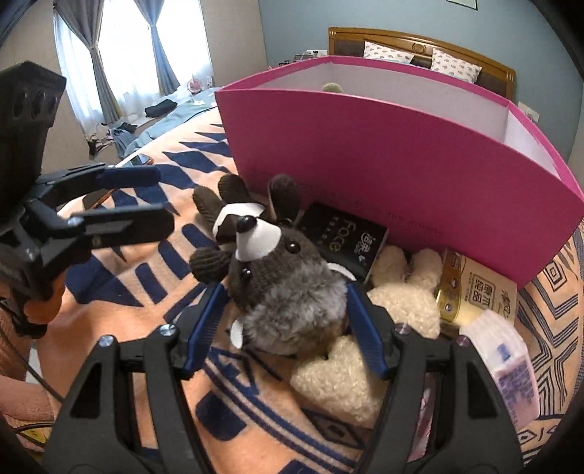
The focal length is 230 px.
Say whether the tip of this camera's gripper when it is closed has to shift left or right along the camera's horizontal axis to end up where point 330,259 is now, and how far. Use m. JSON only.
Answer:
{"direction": "right", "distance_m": 0.029}

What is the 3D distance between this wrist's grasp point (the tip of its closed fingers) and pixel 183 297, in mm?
81

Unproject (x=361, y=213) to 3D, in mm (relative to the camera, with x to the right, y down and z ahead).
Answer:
(57, -11, 157)

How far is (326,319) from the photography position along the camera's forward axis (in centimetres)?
9.2

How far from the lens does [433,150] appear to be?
9.2 cm

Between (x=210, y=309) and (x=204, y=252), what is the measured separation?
0.047 meters

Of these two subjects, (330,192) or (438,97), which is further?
(438,97)

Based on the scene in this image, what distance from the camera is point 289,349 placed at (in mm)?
93

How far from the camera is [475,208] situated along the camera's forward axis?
0.310 ft

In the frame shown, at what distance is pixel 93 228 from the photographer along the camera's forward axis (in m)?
0.073

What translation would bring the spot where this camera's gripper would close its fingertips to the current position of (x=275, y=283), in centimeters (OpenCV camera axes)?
(-0.5, -1.2, -3.0)

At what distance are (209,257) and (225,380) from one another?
0.077m

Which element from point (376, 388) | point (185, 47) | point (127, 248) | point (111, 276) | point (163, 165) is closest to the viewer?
point (376, 388)

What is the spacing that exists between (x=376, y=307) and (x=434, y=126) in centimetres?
9.1

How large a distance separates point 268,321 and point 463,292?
4.60 inches

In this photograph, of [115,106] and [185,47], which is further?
[185,47]

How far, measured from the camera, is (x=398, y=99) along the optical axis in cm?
25.8

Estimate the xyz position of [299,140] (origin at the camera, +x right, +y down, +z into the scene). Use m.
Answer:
(0.011, -0.060, 0.143)

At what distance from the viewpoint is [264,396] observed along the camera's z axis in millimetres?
103

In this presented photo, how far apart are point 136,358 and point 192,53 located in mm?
2732

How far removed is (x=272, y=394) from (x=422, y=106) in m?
0.367

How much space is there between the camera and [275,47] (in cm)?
202.6

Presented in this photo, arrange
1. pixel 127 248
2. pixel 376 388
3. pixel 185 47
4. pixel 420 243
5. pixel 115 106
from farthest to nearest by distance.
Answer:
pixel 185 47 → pixel 115 106 → pixel 127 248 → pixel 420 243 → pixel 376 388

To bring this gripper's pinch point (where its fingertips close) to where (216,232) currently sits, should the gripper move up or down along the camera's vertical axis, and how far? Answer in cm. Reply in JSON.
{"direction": "up", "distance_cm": 3.4}

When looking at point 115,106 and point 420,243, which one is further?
point 115,106

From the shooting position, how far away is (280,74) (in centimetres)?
21.2

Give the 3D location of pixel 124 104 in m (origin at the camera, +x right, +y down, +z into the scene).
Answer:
(-1.613, -1.267, 1.593)
